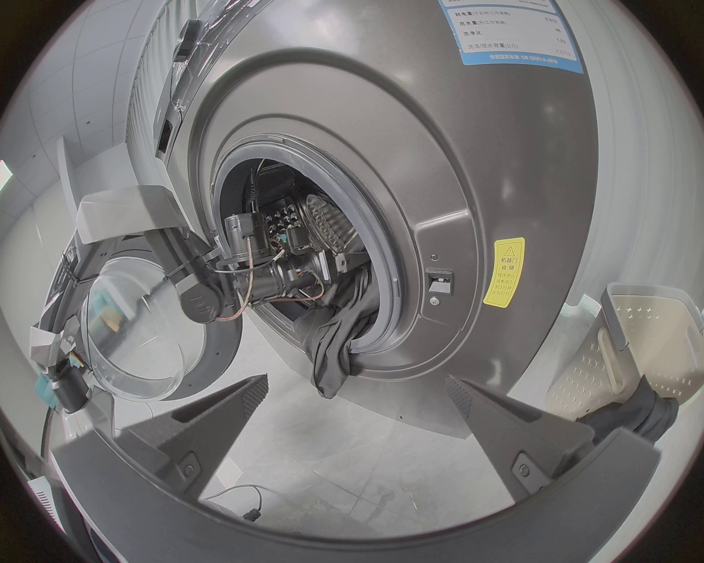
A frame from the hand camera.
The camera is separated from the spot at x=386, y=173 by 116 mm.
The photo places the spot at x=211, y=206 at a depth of 266 mm.
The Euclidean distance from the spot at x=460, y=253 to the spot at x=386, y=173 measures 74 mm.
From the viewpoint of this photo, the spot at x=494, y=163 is 74 mm away.
